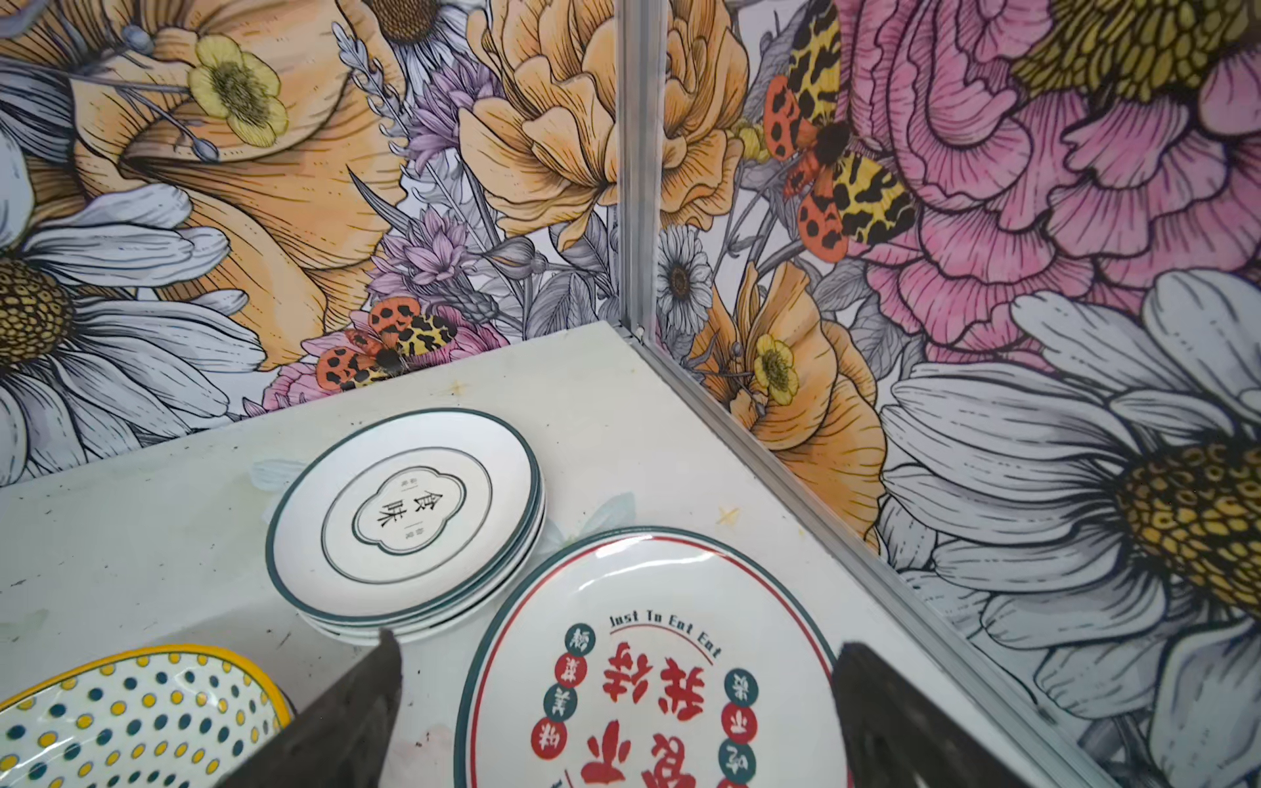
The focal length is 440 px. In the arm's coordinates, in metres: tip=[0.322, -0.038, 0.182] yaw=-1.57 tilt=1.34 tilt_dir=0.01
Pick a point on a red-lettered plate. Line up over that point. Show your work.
Red-lettered plate: at (655, 674)
Where the gripper would land: below the image
Error right in the image: about 0.020 m
Error up in the image: about 0.065 m
Image right, in the arm's axes = (cos(yaw), sin(yaw)) = (cos(-1.57), sin(-1.57)) = (0.001, -1.000)
Image up, in the arm's axes = (-sin(yaw), cos(yaw)) = (1.000, 0.001)
Move = error right * image right + error up * image up = 0.020 * (0.001, -1.000) + 0.065 * (1.000, 0.001) = (0.065, -0.020) m
Target = tip + move = (0.322, -0.038) + (0.065, -0.020) = (0.387, -0.058) m
Length of the move = sqrt(0.065^2 + (-0.020)^2) = 0.068 m
Lined up to begin with (within 0.02 m)? 0.068 >= 0.02, so no
